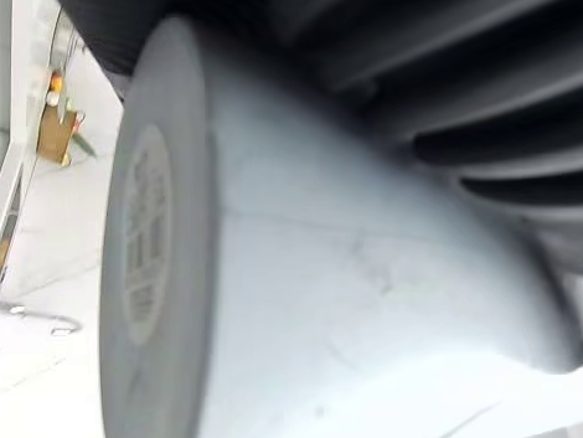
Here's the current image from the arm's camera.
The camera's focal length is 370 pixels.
Work out how far the cup at <321, 329> is from the camera's viewpoint. No need to be exact. Write "null" for anything that's not in the picture. Close to 6 cm.
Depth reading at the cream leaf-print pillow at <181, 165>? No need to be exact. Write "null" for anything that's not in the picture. null
